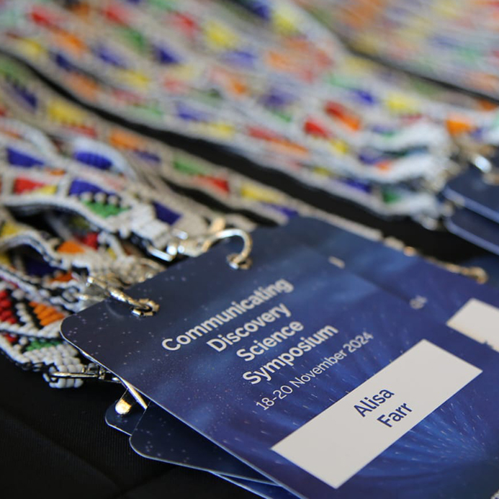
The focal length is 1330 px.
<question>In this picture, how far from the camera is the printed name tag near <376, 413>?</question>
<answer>Its depth is about 43.6 cm.</answer>
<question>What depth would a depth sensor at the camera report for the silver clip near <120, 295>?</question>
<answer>46.5 cm from the camera.</answer>
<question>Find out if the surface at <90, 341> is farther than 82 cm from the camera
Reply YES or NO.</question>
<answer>NO</answer>
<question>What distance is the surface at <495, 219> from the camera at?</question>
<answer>About 55.6 cm from the camera.</answer>
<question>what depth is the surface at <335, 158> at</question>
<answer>About 63.7 cm.</answer>
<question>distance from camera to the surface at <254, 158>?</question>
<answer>The camera is 64.4 cm from the surface at <254, 158>.</answer>
